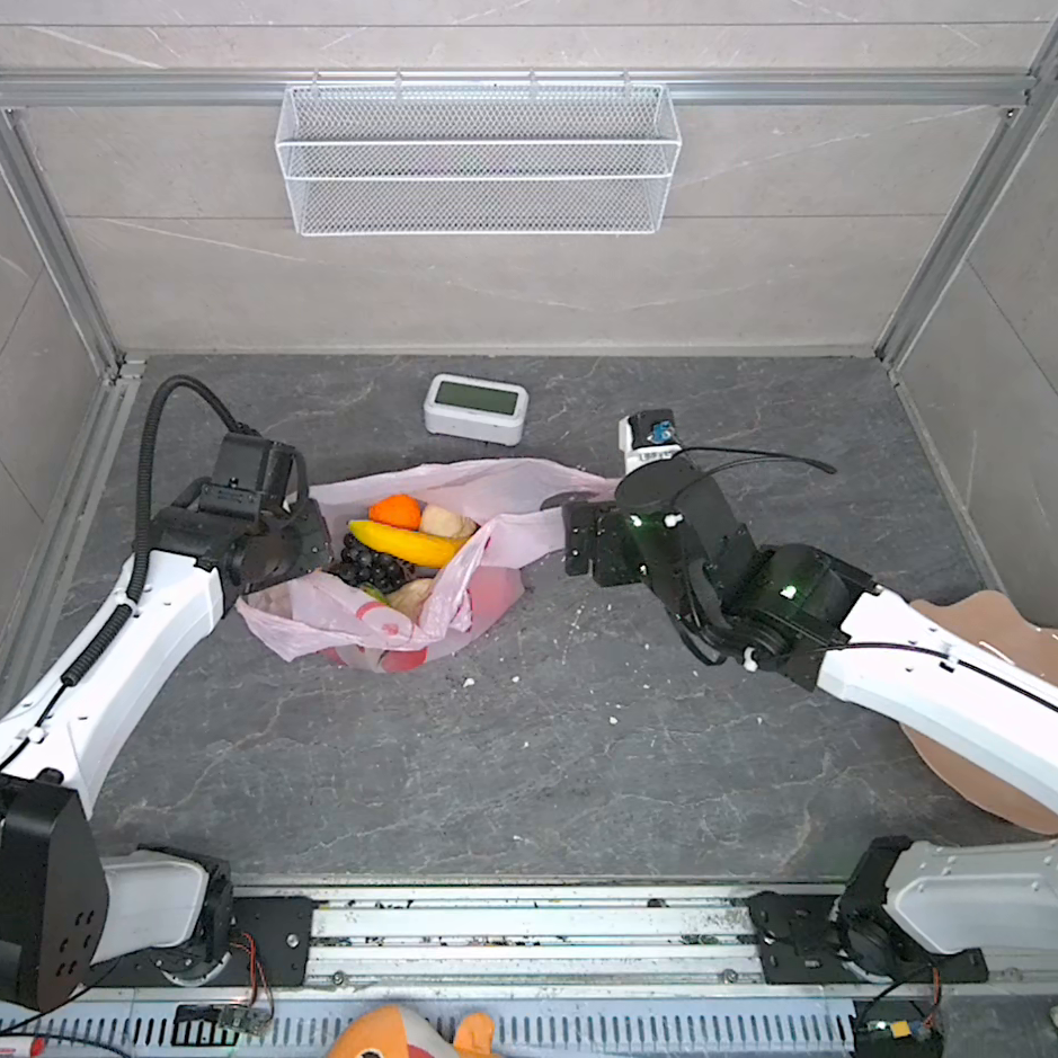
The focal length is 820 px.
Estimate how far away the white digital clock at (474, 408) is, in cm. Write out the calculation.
Physical size ≈ 13.9 cm
Endpoints: (423, 400), (524, 417)
Size in the image = √((524 − 423)² + (417 − 400)²) = 102 px
Distance from the camera = focal length × physical size ÷ size in the image = 820 × 13.9 ÷ 102 = 111.7 cm
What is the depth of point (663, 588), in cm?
60.9
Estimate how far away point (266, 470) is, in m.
0.673
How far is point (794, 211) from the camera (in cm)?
108.2
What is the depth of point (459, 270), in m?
1.165
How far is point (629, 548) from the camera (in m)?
0.670
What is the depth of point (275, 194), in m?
0.909
